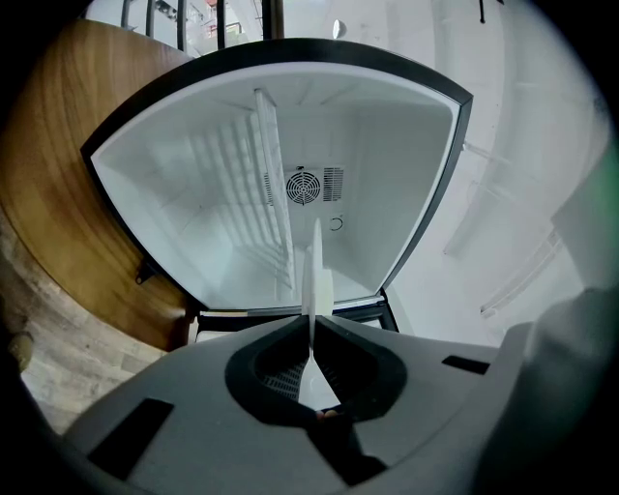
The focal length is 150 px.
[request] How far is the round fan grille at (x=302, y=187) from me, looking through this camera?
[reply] around 13.8 in
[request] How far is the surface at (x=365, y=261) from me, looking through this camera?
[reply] around 14.3 in
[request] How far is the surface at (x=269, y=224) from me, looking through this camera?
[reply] around 16.2 in
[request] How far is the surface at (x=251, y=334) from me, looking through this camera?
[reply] around 2.8 in
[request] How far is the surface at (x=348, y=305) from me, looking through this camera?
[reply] around 12.9 in
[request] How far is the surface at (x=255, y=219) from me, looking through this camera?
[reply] around 15.6 in
